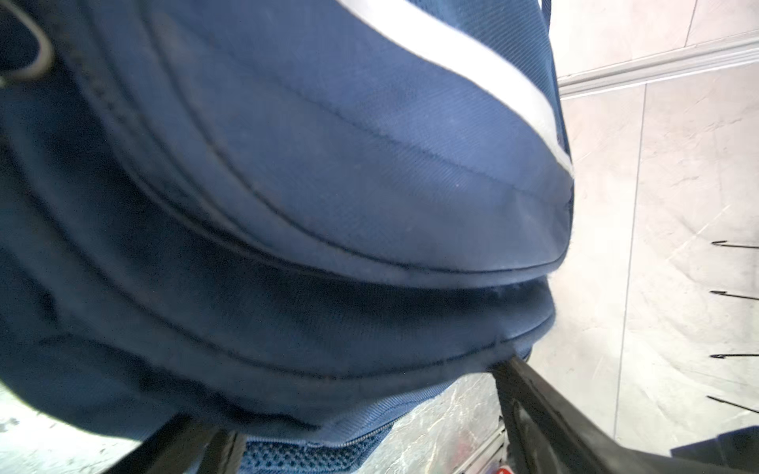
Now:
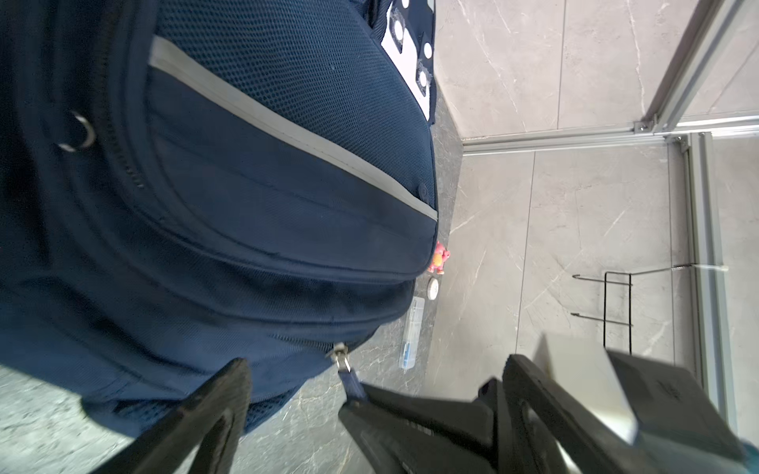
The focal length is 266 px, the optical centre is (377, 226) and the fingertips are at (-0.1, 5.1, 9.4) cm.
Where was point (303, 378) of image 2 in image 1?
[413, 406]
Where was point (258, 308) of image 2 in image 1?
[389, 349]
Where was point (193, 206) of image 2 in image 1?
[260, 185]
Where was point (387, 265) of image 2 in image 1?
[543, 254]
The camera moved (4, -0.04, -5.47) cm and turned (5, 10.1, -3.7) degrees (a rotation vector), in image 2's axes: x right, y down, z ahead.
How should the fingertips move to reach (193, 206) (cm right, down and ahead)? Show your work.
In image 1: (260, 185)
Lens distortion: small
With the camera's turn undone = (260, 185) rotated by (-5, -10.1, 3.7) degrees = (203, 196)
Parallax in x = 203 - 193 = 10 px
Pixels from centre = 203 - 377 = -174 px
Depth = (focal length · move right - pixels from centre · move ahead) / parallax = (266 · 4 - (-174) · (-5.47)) / 10 = (1064 - 951.78) / 10 = 112.22 / 10 = 11.2 cm
Right of the camera = (x - centre x) · depth / focal length = (193 - 377) · 11.2 / 266 = -7.7 cm
Down from the camera = (y - centre y) · depth / focal length = (206 - 226) · 11.2 / 266 = -0.8 cm
Offset = (right, down, depth) - fingertips = (-7.7, -0.8, 11.2) - (-0.1, 5.1, 9.4) = (-7.6, -5.9, 1.8) cm
Between the fingers? no
